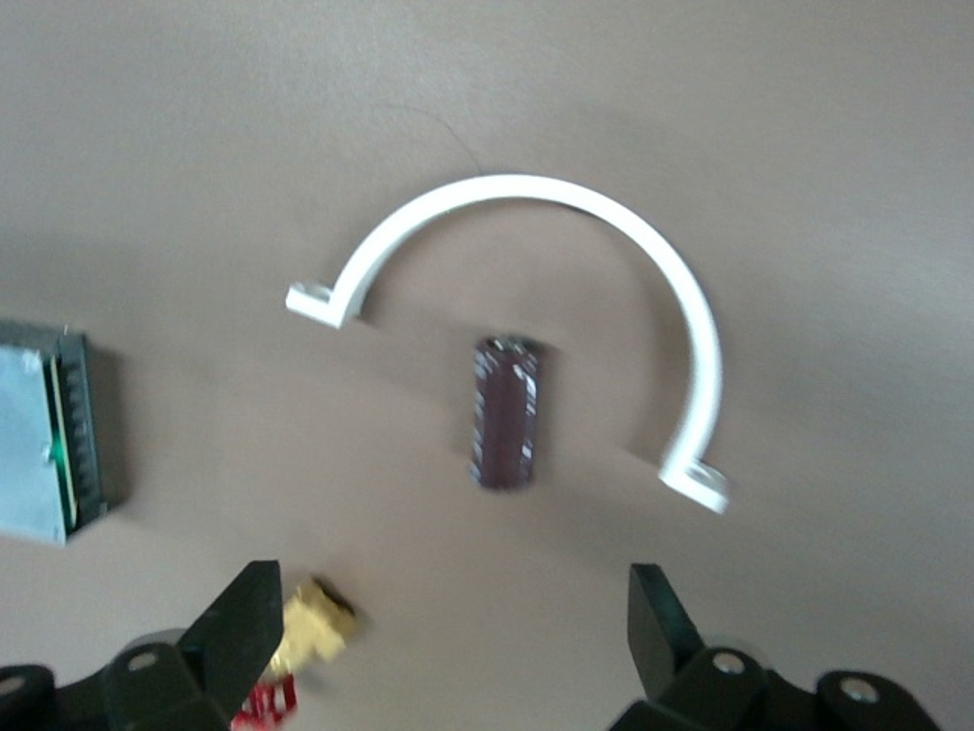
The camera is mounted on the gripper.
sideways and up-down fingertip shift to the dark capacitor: 0.6 inches right; 1.5 inches up.
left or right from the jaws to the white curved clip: Right.
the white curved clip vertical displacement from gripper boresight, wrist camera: 4.4 inches up.
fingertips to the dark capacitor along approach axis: 3.2 inches.
